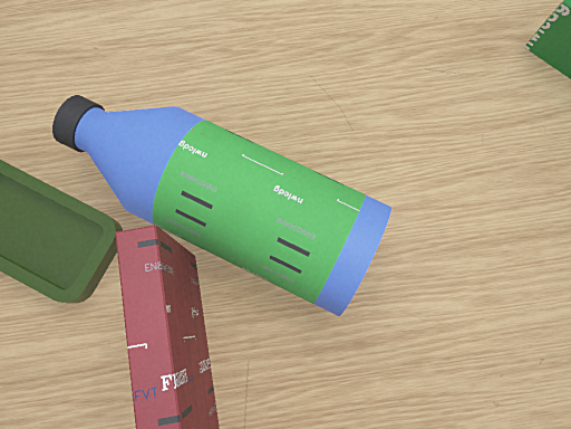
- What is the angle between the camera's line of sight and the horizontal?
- 77 degrees
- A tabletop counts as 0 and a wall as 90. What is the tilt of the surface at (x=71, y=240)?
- 0 degrees
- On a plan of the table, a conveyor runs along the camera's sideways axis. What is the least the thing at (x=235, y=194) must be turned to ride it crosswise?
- 65 degrees
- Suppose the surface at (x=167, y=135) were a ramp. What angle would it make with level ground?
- 15 degrees
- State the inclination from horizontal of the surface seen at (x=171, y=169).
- 12 degrees
